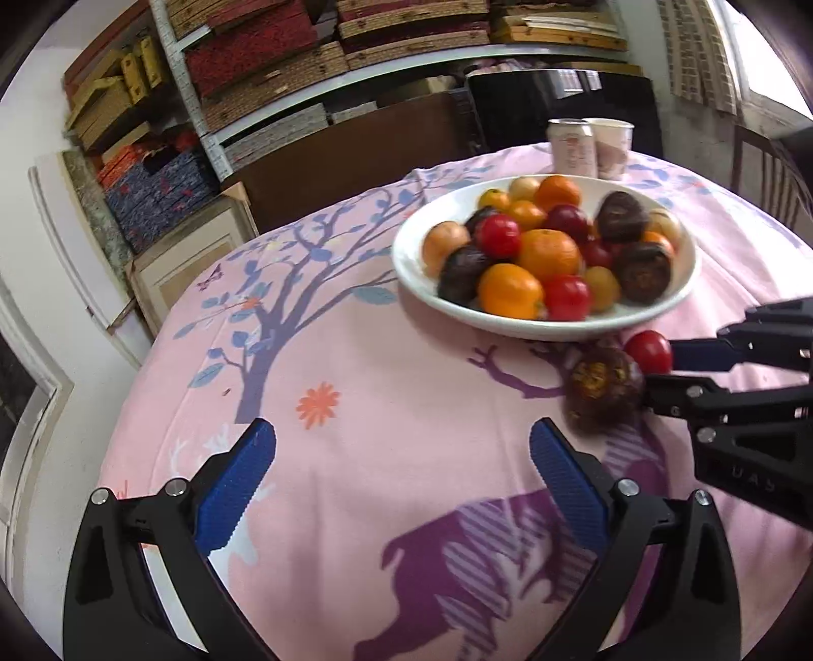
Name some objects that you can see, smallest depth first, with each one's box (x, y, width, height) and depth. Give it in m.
- paper cup: [585, 118, 49, 62], 0.280 m
- soda can: [547, 118, 51, 60], 0.295 m
- white bowl: [392, 176, 308, 165], 0.306 m
- woven storage box: [225, 104, 103, 66], 0.898 m

